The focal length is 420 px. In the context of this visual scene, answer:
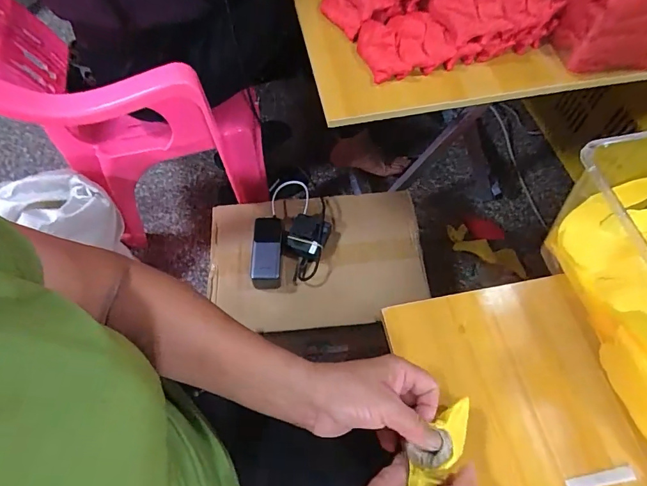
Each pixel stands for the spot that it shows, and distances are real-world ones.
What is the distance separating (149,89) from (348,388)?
0.51 m

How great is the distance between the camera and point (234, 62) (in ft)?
2.57

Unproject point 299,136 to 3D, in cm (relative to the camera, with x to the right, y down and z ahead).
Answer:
(-5.7, -24.8, 95.9)

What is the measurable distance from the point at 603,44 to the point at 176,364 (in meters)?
0.59

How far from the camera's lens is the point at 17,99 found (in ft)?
1.83

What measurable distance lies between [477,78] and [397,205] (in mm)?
367

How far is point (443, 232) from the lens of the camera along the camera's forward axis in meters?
1.07

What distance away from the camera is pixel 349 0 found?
597 mm

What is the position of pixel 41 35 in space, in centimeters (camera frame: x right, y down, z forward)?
(-55.9, -41.0, 79.7)

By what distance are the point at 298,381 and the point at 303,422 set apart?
0.03 m

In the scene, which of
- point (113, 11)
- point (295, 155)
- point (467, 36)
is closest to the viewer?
point (467, 36)

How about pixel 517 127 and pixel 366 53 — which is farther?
pixel 517 127

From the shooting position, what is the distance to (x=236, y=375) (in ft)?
1.07

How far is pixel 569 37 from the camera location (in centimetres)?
54.0

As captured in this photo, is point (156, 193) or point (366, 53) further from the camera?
point (156, 193)

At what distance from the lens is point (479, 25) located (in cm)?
53.6

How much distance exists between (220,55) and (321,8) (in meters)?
0.24

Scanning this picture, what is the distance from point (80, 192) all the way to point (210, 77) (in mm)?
343

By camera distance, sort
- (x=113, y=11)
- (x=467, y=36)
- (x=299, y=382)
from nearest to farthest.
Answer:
(x=299, y=382) → (x=467, y=36) → (x=113, y=11)

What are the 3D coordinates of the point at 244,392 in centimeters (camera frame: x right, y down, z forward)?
(-6.3, 11.9, 33.0)

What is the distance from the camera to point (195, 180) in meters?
1.13

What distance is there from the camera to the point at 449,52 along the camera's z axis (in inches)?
21.01

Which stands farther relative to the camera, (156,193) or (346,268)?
(156,193)
